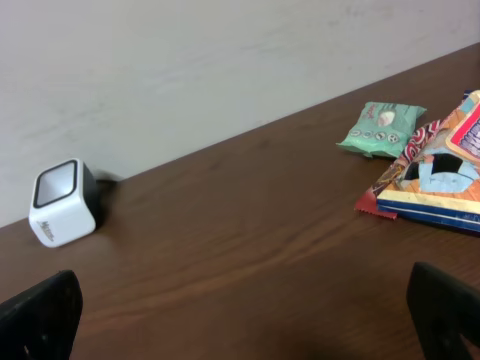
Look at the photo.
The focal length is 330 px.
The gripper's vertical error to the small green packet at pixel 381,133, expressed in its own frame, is 5 cm down.
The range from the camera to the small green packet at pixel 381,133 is 40 cm.
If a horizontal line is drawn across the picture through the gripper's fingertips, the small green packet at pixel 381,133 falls above it.
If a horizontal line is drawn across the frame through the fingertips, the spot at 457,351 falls below it.
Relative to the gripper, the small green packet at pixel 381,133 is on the right.
